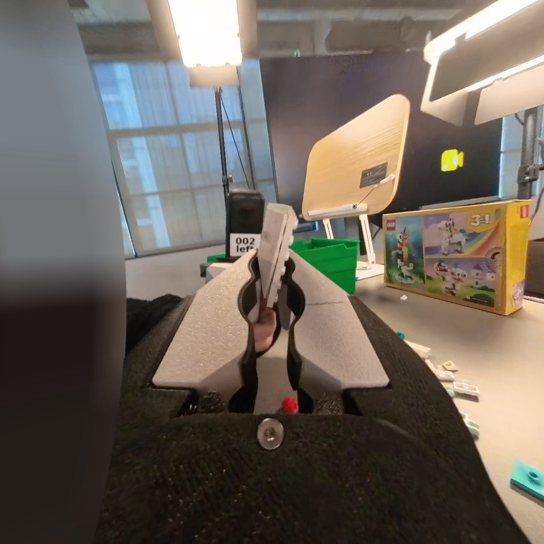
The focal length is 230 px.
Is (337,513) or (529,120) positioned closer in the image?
(337,513)

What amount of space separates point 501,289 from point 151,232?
120.28 inches

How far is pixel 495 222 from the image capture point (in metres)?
0.29

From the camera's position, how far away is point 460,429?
5.4 centimetres

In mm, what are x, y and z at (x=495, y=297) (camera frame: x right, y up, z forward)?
(290, -32, 303)

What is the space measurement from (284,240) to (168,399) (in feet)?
0.25

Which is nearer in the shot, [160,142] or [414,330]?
[414,330]

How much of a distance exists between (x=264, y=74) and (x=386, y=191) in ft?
4.45

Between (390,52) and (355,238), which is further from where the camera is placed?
(355,238)

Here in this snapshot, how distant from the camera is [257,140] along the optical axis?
2.81m

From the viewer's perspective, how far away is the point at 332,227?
303.0cm

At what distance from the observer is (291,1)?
2033 millimetres

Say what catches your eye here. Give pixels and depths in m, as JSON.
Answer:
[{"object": "yellow lego box", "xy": [452, 258], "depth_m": 0.342}]

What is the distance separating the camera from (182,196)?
2.77 meters

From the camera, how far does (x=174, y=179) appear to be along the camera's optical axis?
2718 mm

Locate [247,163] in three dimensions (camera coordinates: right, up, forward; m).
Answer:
(-0.297, 1.331, 2.837)

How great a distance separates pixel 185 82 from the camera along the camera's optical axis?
2.56 metres

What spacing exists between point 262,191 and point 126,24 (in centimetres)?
199.6
